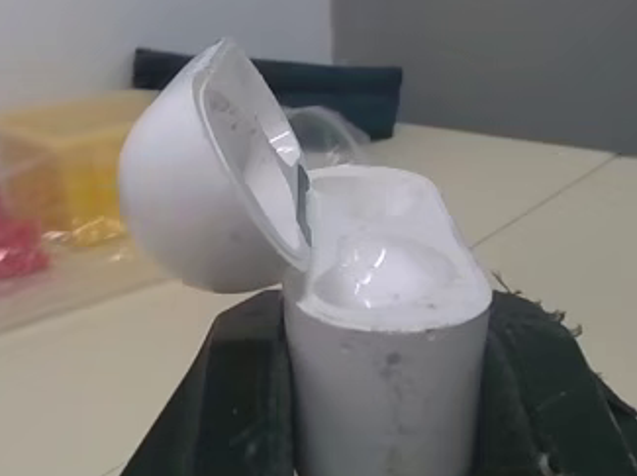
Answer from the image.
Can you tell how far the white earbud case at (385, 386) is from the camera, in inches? 2.8 inches
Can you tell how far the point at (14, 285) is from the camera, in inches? 16.2 inches
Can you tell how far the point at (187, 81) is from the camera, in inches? 3.0 inches
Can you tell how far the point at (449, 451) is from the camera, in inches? 3.0 inches
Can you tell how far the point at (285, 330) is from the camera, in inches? 3.1 inches
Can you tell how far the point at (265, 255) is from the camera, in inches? 3.0 inches
